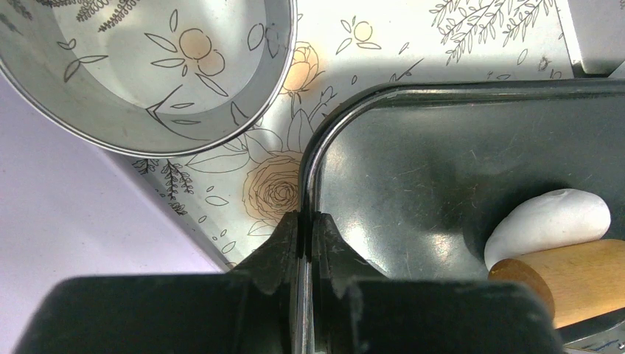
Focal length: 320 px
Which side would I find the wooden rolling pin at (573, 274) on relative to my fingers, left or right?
Looks like right.
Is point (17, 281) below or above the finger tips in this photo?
In the photo, point (17, 281) is below the finger tips.
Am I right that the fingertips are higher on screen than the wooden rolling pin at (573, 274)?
Yes.
